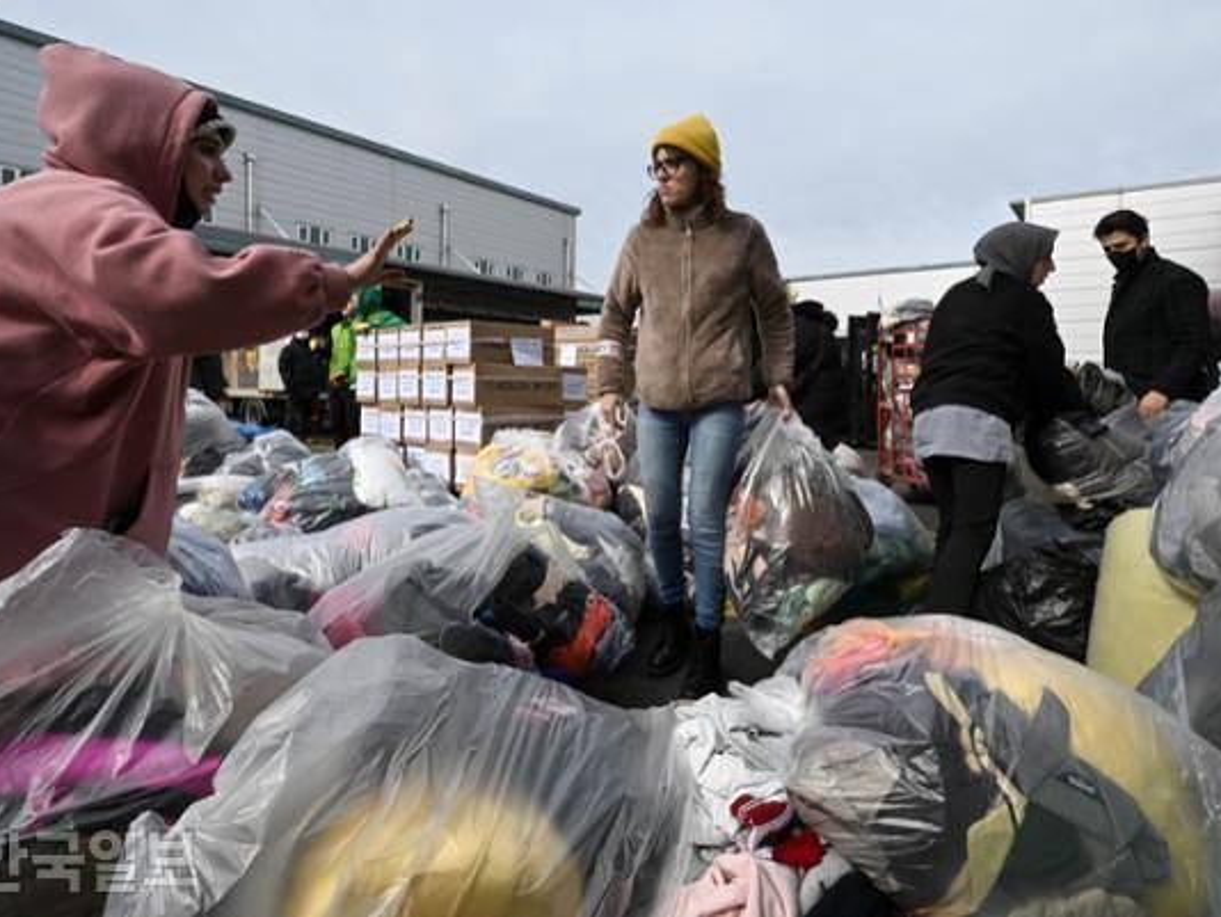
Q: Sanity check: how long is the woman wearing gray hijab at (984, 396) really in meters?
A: 1.45 m
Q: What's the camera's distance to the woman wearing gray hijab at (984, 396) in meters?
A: 3.54 m
